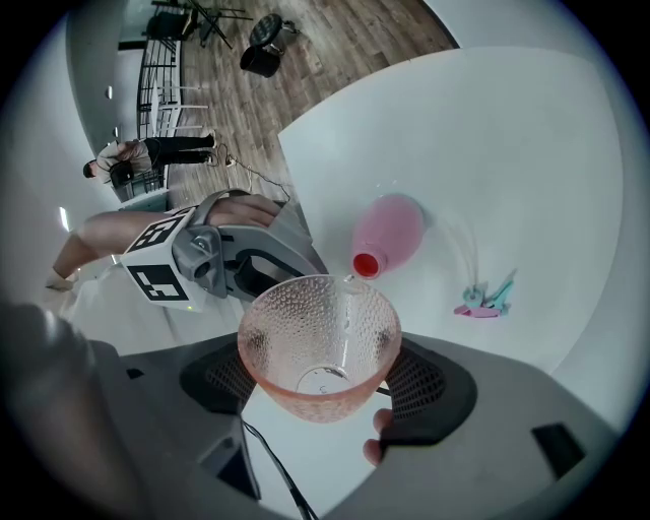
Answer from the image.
Estimate how far from the lens the cup at (320, 346) is.
Depth: 0.097 m.

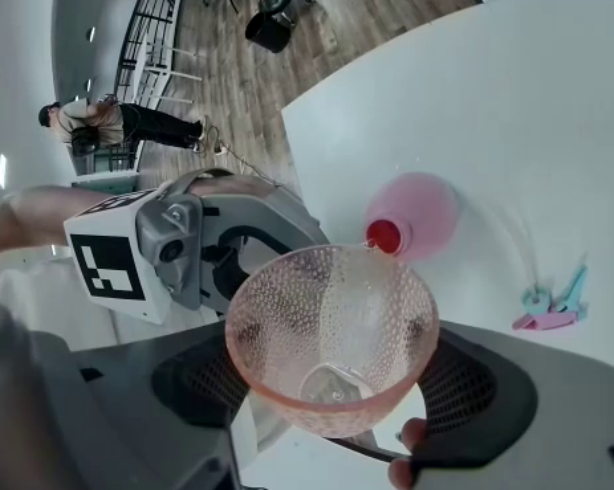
Estimate how far from the lens the cup at (326, 313) is.
Depth: 0.095 m.

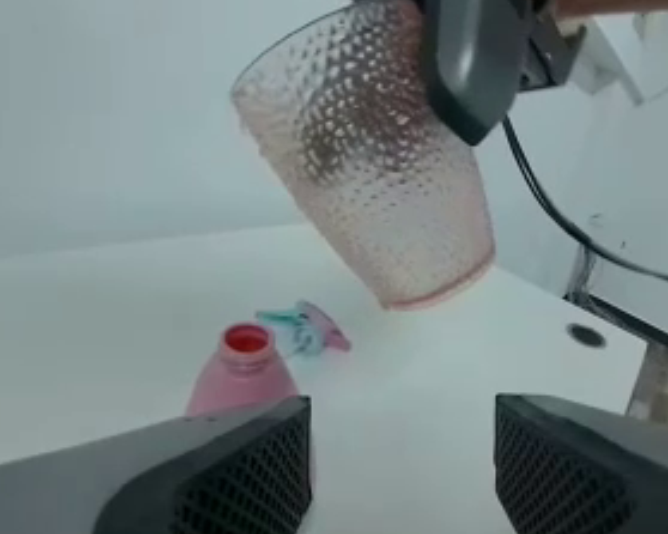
Estimate how far from the lens the surface at (161, 413) is.
Depth: 0.306 m.

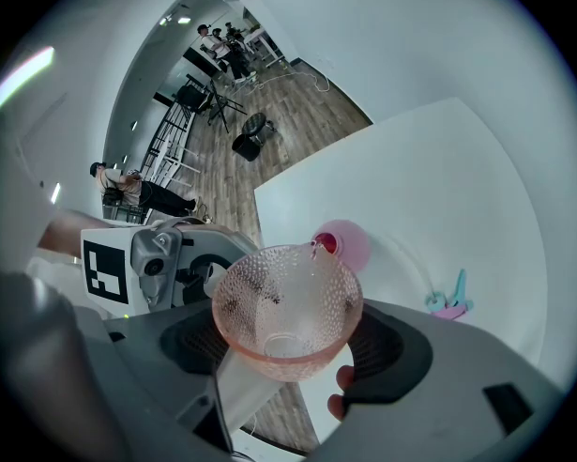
Estimate how far from the lens the surface at (178, 278) is.
Depth: 0.133 m.

